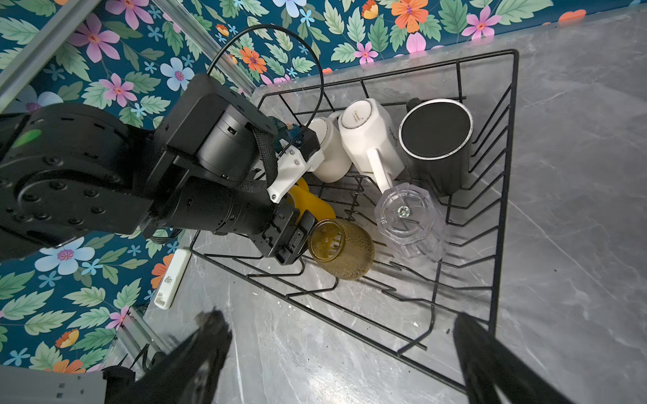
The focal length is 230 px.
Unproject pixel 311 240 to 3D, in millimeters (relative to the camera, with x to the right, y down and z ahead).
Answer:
(-32, 51, 272)

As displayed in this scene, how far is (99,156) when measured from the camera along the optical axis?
146 mm

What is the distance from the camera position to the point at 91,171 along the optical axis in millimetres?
141

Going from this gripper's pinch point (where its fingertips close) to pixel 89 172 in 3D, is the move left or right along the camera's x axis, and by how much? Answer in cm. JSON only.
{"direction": "left", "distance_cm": 15.4}

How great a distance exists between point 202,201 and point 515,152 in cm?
39.7

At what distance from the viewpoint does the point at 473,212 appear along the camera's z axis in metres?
0.318

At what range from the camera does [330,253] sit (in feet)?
0.854

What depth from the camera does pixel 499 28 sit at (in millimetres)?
426

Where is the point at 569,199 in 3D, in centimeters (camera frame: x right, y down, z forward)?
(28.0, 0.5, 27.5)

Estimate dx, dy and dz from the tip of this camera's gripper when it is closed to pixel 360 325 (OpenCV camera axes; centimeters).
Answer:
(3.3, 12.8, 23.7)

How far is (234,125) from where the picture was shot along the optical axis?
0.175 meters

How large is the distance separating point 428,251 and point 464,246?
82mm

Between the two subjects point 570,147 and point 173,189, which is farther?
point 570,147

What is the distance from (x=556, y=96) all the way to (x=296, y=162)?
38.2cm

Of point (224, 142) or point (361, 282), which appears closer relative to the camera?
point (224, 142)

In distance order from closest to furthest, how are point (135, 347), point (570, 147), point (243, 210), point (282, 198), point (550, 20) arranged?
point (243, 210), point (282, 198), point (570, 147), point (550, 20), point (135, 347)

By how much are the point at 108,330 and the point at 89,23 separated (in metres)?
0.705

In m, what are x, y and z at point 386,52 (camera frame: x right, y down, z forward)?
(0.113, -0.322, 0.544)

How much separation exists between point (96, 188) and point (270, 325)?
342mm

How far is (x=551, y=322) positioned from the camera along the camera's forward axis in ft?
0.795

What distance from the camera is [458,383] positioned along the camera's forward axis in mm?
176

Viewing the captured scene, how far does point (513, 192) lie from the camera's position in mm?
306

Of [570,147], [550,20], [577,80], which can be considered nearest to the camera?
[570,147]

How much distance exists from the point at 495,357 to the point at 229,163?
7.71 inches

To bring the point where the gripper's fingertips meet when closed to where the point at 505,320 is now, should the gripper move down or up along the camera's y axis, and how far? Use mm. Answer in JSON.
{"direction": "down", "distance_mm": 85}

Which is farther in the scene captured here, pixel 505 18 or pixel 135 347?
pixel 135 347

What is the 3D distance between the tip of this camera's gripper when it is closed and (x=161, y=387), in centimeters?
5.8
